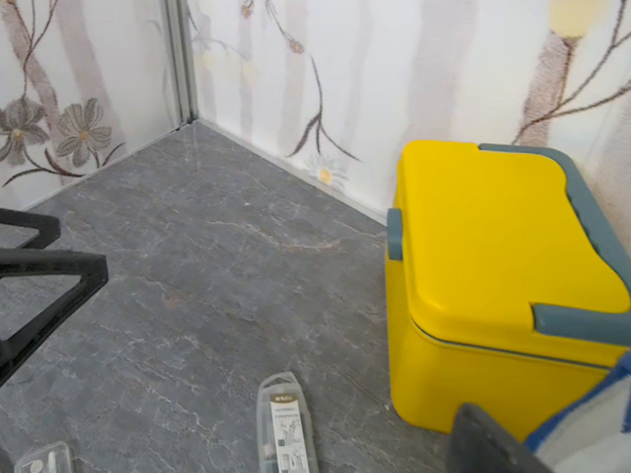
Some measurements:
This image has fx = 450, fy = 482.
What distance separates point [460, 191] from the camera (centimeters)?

Around 45.5 cm

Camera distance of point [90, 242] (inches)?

Around 23.3 in

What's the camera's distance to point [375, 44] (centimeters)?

Around 56.3 cm

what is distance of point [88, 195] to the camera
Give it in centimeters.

Around 66.2 cm

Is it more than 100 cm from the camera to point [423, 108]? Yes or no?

No

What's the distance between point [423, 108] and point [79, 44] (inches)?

Around 19.9 in

